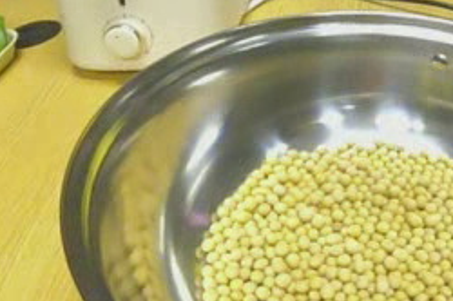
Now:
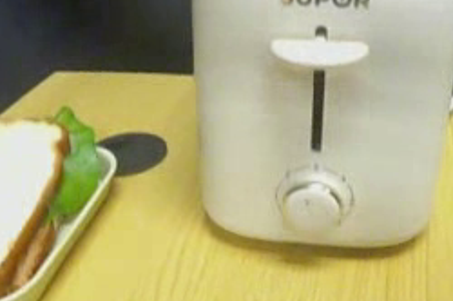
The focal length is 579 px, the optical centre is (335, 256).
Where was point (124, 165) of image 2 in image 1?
[25, 40]
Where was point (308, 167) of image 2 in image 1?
[118, 16]
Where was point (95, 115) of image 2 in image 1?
[11, 11]
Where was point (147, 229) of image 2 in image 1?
[33, 75]
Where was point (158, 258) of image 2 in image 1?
[36, 90]
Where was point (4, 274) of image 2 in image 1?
out of view
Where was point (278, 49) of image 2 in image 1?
out of view
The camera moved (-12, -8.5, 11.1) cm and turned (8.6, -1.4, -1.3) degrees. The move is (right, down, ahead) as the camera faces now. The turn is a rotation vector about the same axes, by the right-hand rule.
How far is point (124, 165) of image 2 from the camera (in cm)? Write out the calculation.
In image 1: (25, 40)
Lens distortion: too large to triangulate
Estimated depth: about 34.4 cm
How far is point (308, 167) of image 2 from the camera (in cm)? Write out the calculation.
In image 1: (118, 16)
Lens distortion: too large to triangulate
Estimated depth: about 25.3 cm
